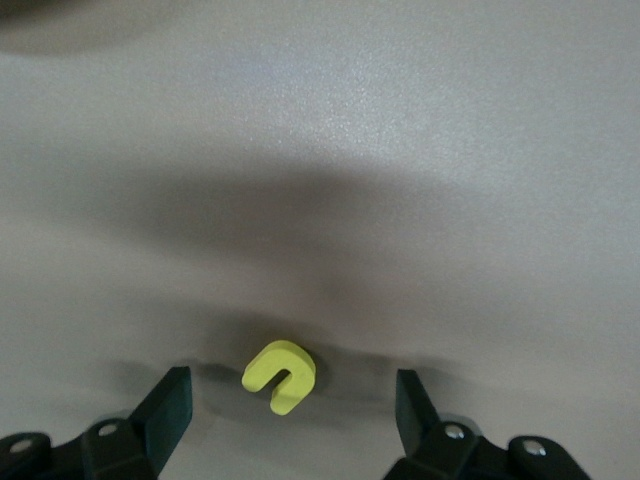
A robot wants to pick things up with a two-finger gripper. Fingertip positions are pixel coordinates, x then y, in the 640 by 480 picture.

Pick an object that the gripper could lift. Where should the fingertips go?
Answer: [[238, 331], [325, 406]]

